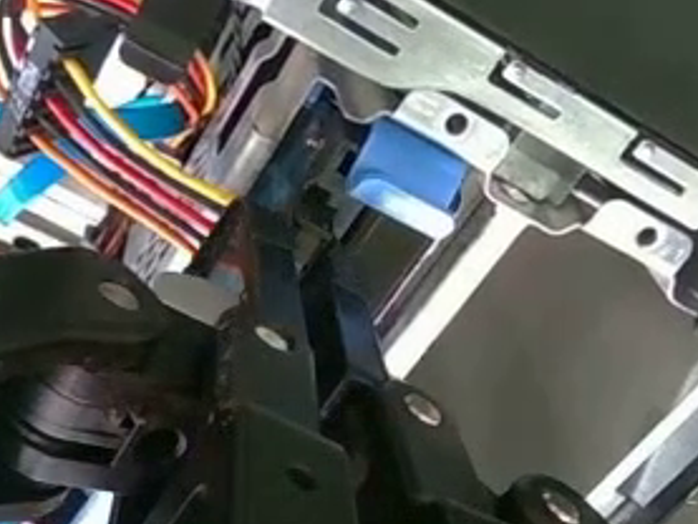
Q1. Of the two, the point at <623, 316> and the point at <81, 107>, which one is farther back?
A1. the point at <623, 316>

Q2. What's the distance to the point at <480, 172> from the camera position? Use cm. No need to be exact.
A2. 16 centimeters

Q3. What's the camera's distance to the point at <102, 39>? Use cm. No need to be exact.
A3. 15 centimeters

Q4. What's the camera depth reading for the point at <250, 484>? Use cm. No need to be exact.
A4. 8 centimeters

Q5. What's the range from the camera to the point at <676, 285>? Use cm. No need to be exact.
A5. 17 centimeters

